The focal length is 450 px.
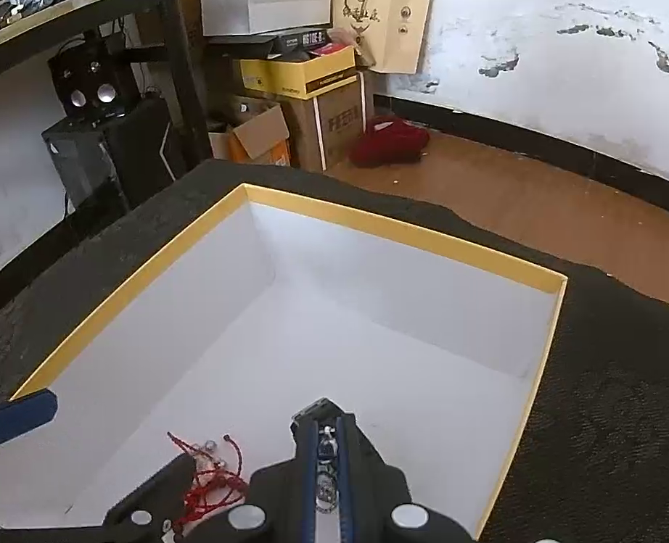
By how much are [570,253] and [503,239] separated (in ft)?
2.569

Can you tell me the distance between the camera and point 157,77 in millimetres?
1255

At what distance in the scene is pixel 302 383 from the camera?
0.317 metres

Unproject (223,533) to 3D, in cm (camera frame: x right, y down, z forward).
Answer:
(-2.0, 4.6, 6.8)

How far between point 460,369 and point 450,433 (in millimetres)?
54

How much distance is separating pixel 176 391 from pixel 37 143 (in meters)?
1.139

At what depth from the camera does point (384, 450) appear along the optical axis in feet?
0.894

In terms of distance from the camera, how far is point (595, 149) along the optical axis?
127.8cm

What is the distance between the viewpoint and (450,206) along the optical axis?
1257 mm

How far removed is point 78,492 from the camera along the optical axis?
0.250 meters

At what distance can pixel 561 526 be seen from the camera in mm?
219

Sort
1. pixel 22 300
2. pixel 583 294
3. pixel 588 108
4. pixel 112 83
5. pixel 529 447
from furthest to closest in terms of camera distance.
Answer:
pixel 588 108, pixel 112 83, pixel 22 300, pixel 583 294, pixel 529 447

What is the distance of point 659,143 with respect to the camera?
3.625 ft

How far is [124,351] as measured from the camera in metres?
0.270

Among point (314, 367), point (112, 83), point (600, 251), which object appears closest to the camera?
point (314, 367)

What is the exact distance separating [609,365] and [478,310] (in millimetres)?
140

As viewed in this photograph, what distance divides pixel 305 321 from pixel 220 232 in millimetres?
101

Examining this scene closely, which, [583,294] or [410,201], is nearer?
[583,294]

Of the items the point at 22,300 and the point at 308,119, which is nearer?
the point at 22,300

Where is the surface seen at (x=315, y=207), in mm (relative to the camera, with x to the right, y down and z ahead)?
(-13, -44, 305)

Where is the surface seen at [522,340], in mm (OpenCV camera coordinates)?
(124, 43, 272)

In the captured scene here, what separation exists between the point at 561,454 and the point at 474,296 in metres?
0.127

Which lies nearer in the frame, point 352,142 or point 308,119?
point 308,119
